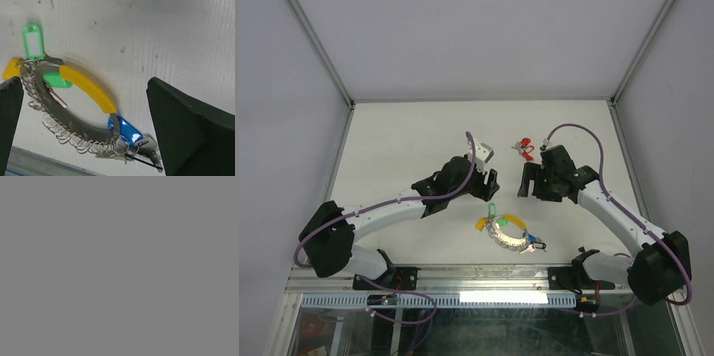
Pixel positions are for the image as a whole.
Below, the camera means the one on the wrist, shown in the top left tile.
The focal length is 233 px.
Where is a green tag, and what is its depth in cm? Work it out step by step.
Pixel: (33, 41)
Edge pixels: (30, 23), (36, 60)
Size in pixels = sqrt((36 - 30)**2 + (60 - 23)**2) = 37 px
Physical size ~ 4.7 cm
Distance = focal length * physical size / size in pixels = 233 * 4.7 / 37 = 29.6 cm
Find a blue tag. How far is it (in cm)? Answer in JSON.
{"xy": [125, 129], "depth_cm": 28.1}
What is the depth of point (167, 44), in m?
0.236
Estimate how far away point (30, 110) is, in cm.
33.4
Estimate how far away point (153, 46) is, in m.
0.242
